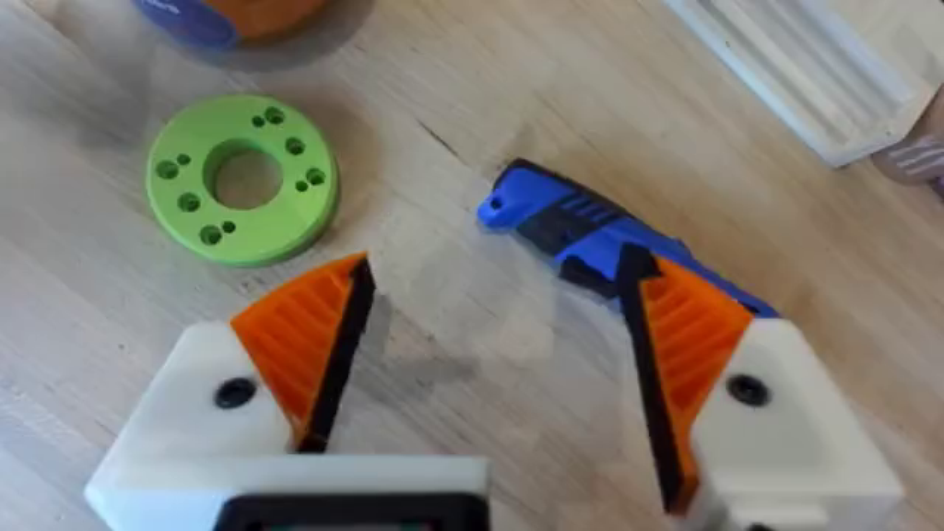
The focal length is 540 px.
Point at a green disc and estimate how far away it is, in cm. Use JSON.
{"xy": [230, 126], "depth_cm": 27.9}
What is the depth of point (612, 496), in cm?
29.7
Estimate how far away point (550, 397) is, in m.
0.303
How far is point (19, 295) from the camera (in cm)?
25.7
